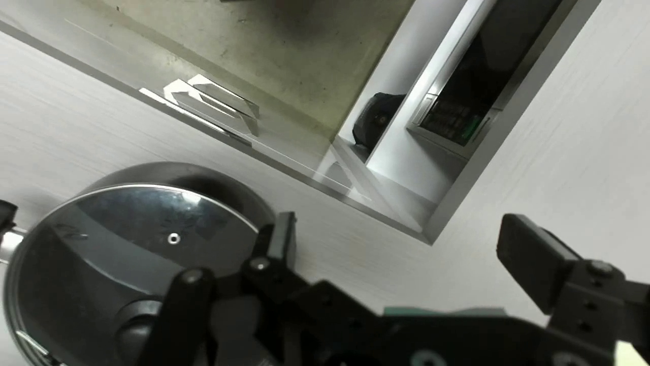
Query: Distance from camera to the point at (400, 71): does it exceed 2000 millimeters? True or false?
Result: false
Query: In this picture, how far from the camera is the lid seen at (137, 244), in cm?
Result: I'd estimate 32.0 centimeters.
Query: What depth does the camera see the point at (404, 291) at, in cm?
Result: Its depth is about 50.0 centimeters.
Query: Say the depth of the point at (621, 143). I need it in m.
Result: Estimated at 0.469 meters.
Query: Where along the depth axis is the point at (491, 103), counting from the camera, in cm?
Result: I'd say 63.0 centimeters.
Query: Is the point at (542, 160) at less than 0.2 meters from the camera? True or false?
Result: false
